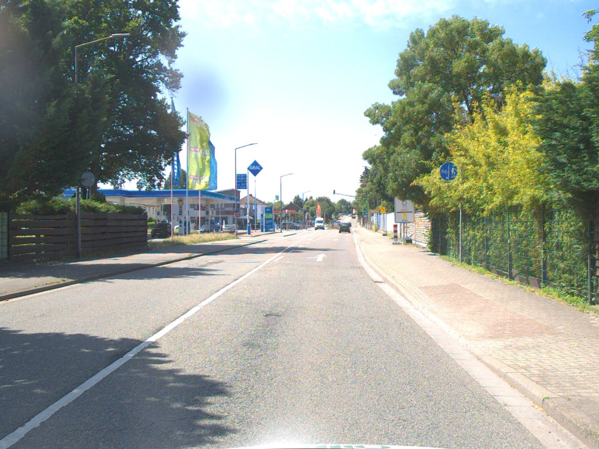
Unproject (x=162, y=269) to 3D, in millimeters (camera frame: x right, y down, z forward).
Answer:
(-4768, 1496, 21188)

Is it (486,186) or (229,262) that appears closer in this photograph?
(486,186)

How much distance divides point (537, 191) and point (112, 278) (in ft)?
38.8

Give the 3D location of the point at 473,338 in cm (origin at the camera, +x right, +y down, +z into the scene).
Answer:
(236, 148, 817)

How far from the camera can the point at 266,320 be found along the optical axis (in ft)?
31.9

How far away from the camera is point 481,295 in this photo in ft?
39.7

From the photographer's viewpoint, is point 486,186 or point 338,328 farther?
point 486,186

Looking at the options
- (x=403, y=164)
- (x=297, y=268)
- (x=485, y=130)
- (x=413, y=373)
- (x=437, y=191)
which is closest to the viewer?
(x=413, y=373)

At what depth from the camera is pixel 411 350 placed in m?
7.46

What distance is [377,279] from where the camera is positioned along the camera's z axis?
55.4 feet

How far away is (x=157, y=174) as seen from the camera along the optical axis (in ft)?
127

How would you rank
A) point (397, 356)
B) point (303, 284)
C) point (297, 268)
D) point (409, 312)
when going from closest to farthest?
point (397, 356)
point (409, 312)
point (303, 284)
point (297, 268)

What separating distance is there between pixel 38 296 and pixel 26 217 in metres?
10.7

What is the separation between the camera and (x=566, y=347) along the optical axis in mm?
7219

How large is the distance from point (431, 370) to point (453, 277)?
356 inches

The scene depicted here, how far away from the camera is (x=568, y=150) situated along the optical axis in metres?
9.45

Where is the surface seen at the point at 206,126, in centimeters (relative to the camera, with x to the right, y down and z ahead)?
(-730, -736, 4752)

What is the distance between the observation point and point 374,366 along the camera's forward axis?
656cm

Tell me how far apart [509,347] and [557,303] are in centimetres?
341

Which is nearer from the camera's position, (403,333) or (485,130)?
(403,333)

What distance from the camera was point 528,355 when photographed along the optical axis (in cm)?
691

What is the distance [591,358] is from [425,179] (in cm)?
1621

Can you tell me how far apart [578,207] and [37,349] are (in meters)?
8.43
